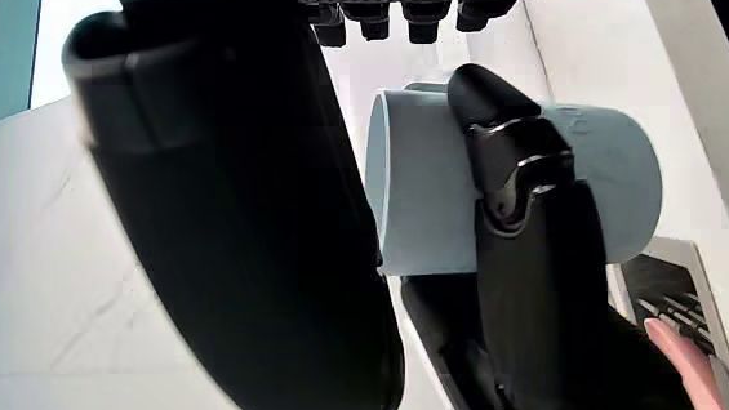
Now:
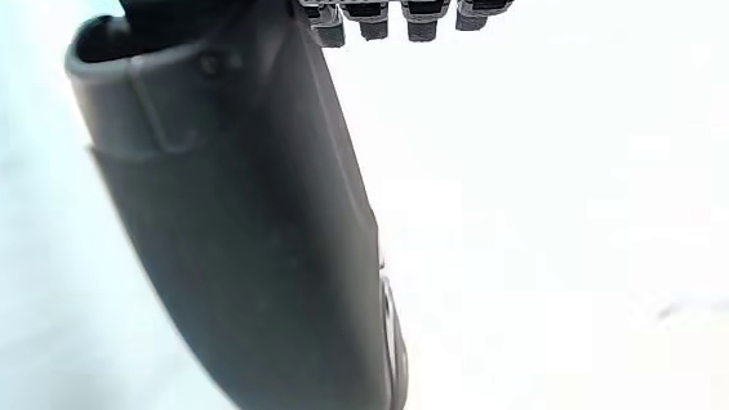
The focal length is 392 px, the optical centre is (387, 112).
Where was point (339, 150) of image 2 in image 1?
on the gripper
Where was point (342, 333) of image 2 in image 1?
on the gripper
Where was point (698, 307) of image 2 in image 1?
out of view
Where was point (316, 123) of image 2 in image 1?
on the gripper
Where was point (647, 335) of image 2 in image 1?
out of view
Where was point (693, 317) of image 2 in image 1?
out of view
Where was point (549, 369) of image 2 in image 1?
out of view
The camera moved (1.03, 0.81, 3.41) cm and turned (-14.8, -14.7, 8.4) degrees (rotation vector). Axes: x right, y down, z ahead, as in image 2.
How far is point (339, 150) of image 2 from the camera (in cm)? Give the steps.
In image 1: it moves with the camera, so can't triangulate
Depth ≈ 7.3 cm
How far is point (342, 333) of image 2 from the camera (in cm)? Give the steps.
In image 1: it moves with the camera, so can't triangulate
Depth ≈ 6.6 cm
